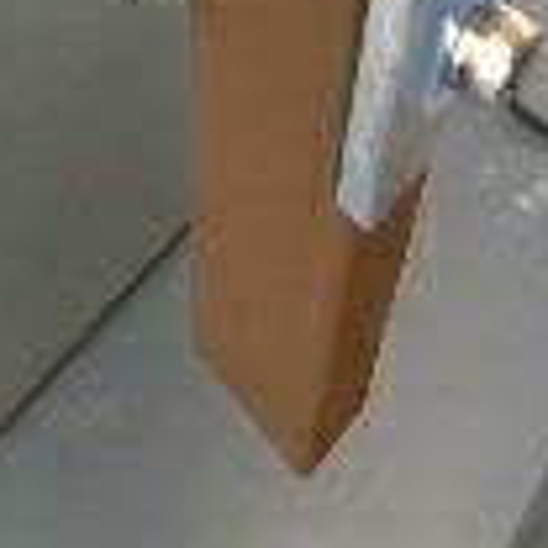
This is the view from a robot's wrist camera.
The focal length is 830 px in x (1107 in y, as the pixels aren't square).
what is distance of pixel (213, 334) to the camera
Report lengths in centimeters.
Its depth is about 23.6 centimeters.
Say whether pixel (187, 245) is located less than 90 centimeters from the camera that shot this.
yes
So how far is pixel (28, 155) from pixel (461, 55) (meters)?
It's about 0.323 meters.
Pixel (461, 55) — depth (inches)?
Roughly 4.5 inches.
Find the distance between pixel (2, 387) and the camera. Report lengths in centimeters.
Roughly 40.0 centimeters from the viewpoint.
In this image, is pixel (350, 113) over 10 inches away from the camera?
no
